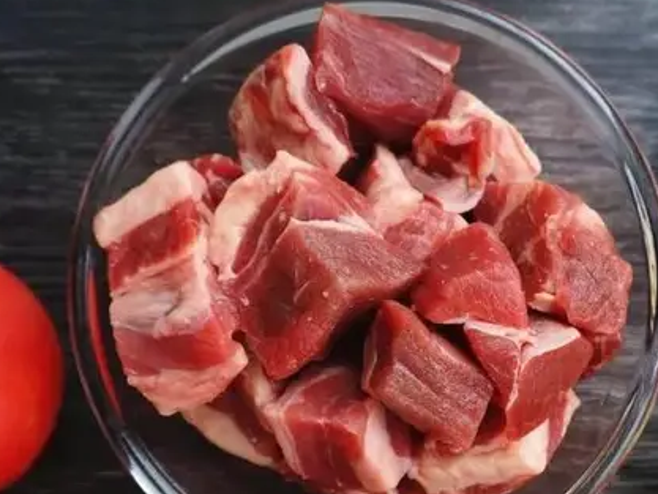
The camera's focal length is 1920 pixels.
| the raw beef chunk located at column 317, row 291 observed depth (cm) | 48 |
